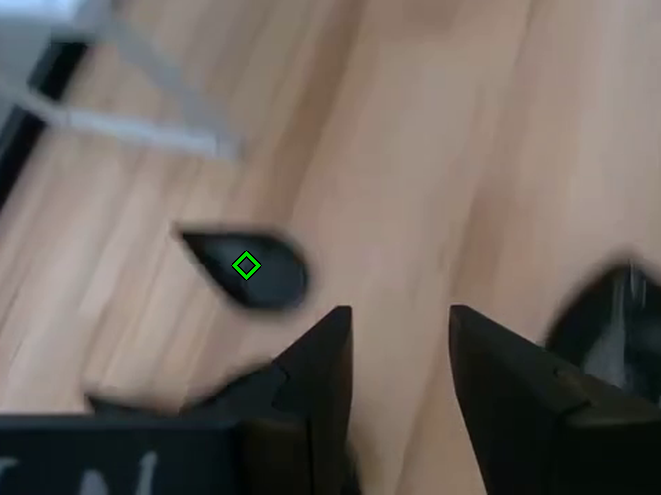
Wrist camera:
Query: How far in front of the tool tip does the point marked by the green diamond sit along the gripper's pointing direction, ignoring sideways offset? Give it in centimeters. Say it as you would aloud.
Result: fifteen centimetres
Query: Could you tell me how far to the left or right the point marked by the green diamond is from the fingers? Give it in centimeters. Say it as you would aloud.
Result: eight centimetres to the left
